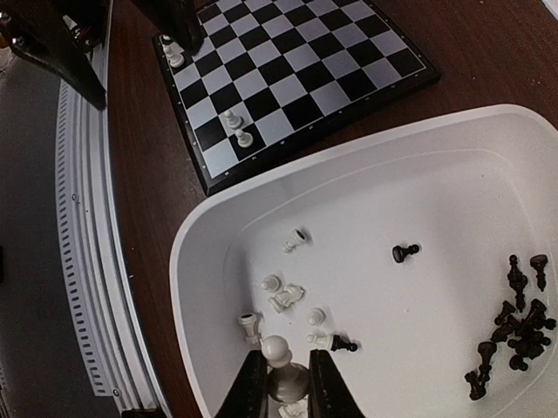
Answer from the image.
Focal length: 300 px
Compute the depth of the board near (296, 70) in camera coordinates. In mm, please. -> 296 millimetres.
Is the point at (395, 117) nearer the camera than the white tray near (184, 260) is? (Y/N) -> N.
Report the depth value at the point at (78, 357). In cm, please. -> 30.8 centimetres.
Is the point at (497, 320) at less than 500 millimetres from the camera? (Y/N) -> Y.
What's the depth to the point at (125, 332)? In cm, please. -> 30.1 centimetres.
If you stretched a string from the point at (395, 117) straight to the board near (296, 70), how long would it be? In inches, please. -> 4.6 inches.
